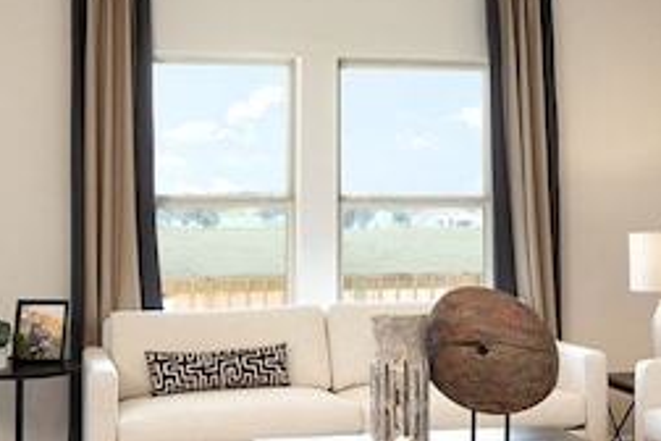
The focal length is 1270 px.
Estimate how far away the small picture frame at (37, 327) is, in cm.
568.8
